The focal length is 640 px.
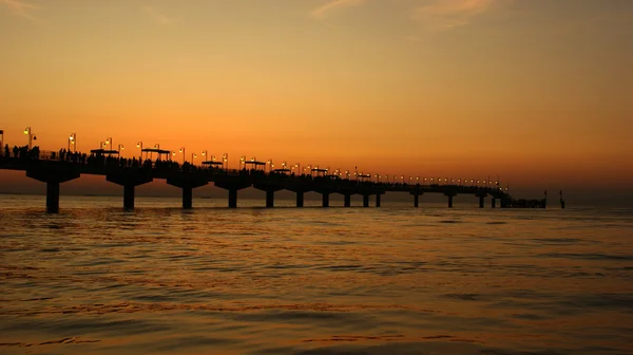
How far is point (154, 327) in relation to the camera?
11.4m

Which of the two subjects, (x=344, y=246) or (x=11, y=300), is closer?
(x=11, y=300)

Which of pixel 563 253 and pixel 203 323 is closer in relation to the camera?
pixel 203 323

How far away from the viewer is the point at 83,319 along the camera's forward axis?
11930 mm

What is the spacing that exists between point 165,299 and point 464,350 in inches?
283

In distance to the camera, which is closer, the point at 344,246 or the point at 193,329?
the point at 193,329

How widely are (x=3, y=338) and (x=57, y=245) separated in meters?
19.1

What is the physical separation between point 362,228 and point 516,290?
111ft

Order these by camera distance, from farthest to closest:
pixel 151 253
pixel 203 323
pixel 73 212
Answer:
pixel 73 212 → pixel 151 253 → pixel 203 323

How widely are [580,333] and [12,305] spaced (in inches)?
440

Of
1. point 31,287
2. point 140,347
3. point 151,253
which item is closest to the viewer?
point 140,347

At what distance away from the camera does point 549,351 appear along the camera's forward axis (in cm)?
1014

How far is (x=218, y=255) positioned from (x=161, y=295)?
10.9 metres

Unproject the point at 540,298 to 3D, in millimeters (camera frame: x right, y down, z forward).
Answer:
(5473, 2949, 15633)

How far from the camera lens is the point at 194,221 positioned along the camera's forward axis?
59.2m

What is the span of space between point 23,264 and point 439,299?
1360 cm

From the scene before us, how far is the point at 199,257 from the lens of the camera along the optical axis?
2486cm

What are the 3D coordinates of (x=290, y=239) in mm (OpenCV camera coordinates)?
(-1482, 3539, 36719)

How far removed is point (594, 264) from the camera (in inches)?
970

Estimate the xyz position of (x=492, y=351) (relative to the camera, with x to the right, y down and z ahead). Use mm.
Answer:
(2748, 2715, 10016)

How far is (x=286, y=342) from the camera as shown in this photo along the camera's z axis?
1048 centimetres

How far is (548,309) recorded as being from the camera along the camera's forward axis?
14133 mm

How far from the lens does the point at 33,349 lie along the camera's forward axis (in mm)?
9758
